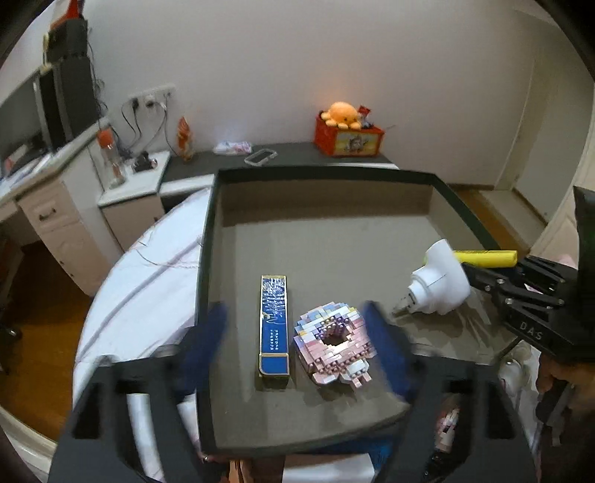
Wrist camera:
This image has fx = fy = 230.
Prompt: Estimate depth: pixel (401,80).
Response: approx. 103.0cm

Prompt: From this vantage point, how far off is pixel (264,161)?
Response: approx. 100.3cm

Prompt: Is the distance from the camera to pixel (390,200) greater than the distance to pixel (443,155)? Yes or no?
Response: no

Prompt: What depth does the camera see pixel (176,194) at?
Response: approx. 82.3cm

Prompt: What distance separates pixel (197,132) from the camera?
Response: approx. 100.1cm

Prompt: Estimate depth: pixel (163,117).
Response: approx. 86.1cm

